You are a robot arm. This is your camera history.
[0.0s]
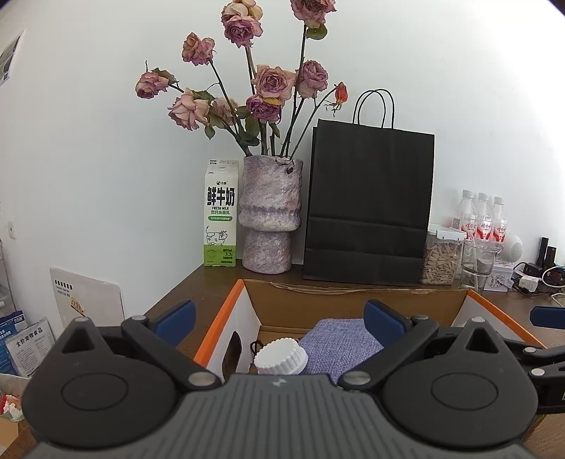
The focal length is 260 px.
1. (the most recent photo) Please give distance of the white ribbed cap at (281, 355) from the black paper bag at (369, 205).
Roughly 39.6 cm.
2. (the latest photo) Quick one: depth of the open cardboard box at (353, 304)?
Roughly 31.8 cm.
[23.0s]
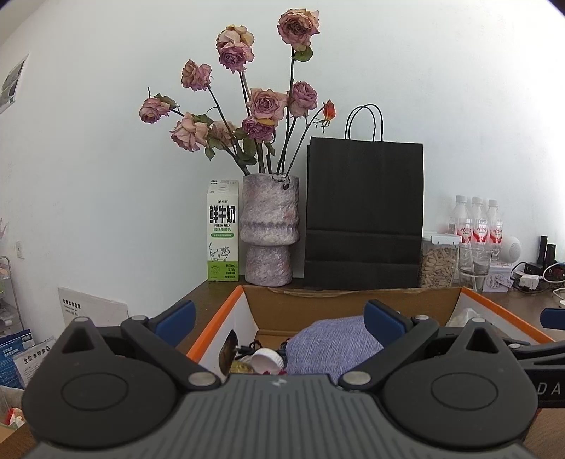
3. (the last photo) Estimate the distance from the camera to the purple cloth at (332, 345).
Roughly 20.2 cm.
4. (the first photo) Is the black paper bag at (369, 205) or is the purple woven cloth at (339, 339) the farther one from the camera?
The black paper bag.
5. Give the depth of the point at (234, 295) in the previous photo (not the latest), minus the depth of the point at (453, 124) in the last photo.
-30.8 cm.
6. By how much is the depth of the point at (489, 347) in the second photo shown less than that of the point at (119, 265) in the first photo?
64.7 cm.
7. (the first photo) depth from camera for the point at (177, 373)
Roughly 5.8 cm.
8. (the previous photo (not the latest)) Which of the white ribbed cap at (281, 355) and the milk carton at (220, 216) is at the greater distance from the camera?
The milk carton.
